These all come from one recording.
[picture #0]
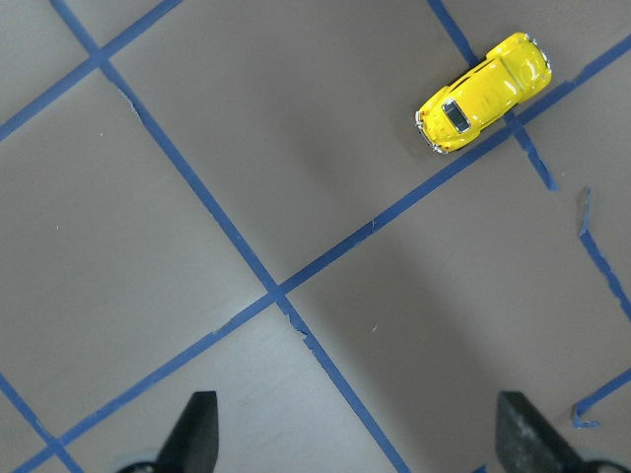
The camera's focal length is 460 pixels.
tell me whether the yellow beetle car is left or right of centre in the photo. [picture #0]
right
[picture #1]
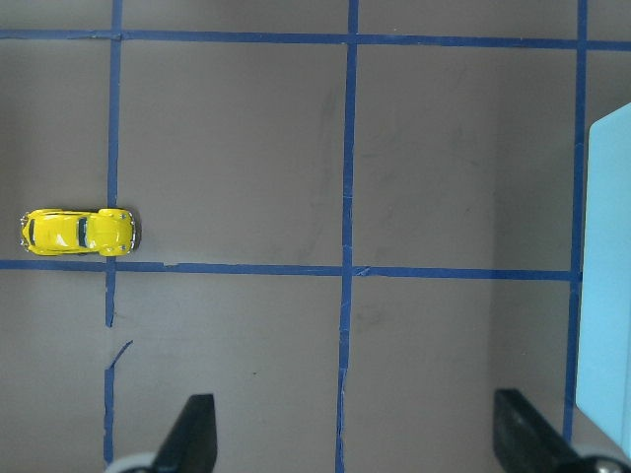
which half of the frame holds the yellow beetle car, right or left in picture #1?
left
